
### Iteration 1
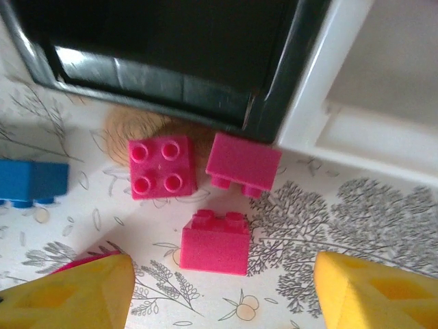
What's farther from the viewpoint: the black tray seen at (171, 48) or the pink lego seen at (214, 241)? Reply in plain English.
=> Of the black tray seen at (171, 48) and the pink lego seen at (214, 241), the more remote from the camera is the black tray.

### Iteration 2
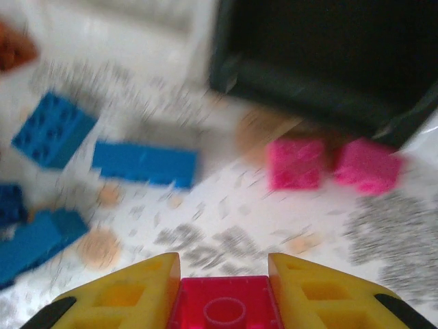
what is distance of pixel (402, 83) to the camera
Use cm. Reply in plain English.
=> Measured from the camera, pixel (402, 83) is 15.3 centimetres away.
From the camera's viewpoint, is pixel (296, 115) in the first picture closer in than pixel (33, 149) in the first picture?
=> yes
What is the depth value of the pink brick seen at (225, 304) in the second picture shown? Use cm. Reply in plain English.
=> The distance between the camera and the pink brick seen at (225, 304) in the second picture shown comes out to 7.2 centimetres.
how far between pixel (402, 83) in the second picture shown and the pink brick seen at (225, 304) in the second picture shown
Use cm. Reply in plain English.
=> From pixel (402, 83) in the second picture shown to the pink brick seen at (225, 304) in the second picture shown it is 15.6 centimetres.
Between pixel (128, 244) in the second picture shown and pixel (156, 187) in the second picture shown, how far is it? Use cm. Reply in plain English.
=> Measured point to point, pixel (156, 187) in the second picture shown and pixel (128, 244) in the second picture shown are 4.4 centimetres apart.
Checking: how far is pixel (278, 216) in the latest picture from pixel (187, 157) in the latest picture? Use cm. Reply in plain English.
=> The estimated distance from pixel (187, 157) in the latest picture to pixel (278, 216) in the latest picture is 7.6 centimetres.
